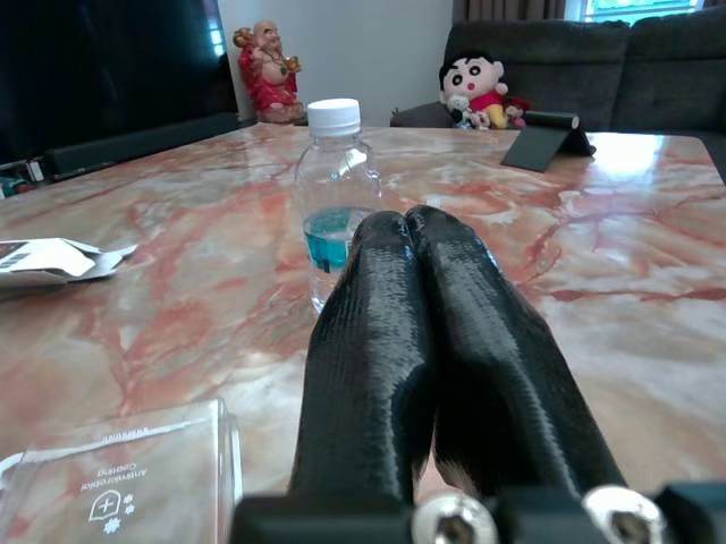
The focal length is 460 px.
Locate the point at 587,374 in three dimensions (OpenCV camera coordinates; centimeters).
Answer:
(11.9, 5.7, 24.0)

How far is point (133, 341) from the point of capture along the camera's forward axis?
0.298 m

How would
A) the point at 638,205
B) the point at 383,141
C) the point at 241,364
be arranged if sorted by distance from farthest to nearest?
the point at 383,141, the point at 638,205, the point at 241,364

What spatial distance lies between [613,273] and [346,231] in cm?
20.5

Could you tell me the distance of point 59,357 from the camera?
0.289m

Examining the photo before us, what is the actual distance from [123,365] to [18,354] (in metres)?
0.082

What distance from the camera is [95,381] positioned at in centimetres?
26.5

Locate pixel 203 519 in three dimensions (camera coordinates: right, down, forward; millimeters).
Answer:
(-64, 102, 182)

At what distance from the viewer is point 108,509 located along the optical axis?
0.190m

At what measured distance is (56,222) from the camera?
53.5 centimetres

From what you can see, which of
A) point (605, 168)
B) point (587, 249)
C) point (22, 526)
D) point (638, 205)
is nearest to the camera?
point (22, 526)

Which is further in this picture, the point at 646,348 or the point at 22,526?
the point at 646,348

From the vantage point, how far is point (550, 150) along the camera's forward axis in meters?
0.564

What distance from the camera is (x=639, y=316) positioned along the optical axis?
0.922 feet

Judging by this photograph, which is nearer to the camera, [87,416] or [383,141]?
[87,416]

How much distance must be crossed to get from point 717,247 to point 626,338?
0.164m

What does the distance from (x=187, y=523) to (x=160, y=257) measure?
11.22 inches

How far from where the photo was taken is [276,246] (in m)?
0.415

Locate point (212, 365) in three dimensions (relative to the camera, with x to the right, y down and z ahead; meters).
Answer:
(-0.089, 0.058, 0.269)

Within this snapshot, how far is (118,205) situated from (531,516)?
632mm

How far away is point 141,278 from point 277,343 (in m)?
0.171

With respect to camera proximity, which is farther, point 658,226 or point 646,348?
point 658,226

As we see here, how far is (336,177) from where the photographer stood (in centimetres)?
25.7
